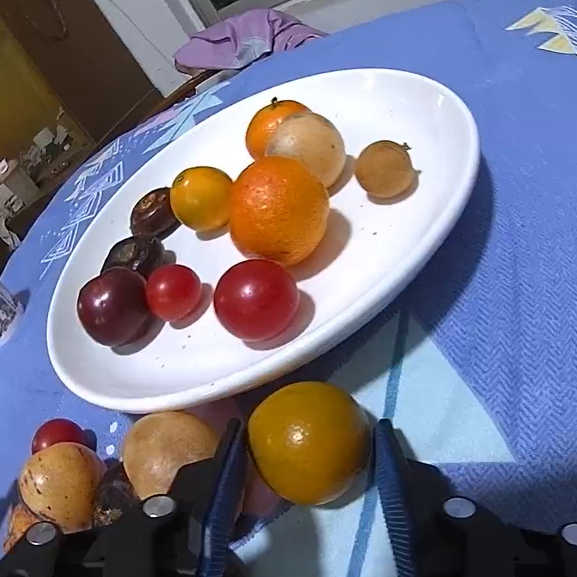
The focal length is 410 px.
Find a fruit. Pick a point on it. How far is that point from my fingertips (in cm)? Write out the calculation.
Where the fingertips would meet: at (314, 440), depth ≈ 12.9 cm
Fruit: at (306, 433), depth ≈ 10.4 cm
Ahead = object depth - fingertip depth = 10.4 - 12.9 = -2.5 cm
Right of the fingertips ≈ -0.2 cm
Down from the fingertips ≈ -0.9 cm
Straight-line distance = sqrt(ahead^2 + right^2 + down^2) = sqrt((-2.5)^2 + (-0.2)^2 + (-0.9)^2) = 2.7 cm
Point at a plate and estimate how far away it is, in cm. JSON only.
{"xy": [372, 249], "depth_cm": 16.6}
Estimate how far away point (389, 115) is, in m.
0.217
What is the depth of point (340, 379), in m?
0.147
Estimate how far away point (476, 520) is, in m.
0.072
